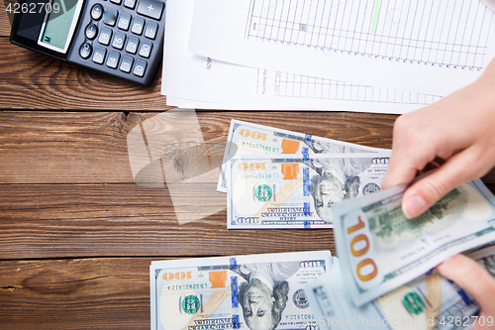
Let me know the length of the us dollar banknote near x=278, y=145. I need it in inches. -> roughly 5.6 inches
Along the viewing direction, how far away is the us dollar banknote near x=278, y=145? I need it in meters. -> roughly 0.359 meters
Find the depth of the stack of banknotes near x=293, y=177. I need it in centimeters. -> roughly 36.0 centimeters
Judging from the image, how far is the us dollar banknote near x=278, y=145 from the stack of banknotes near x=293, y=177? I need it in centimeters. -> roughly 3.3 centimeters
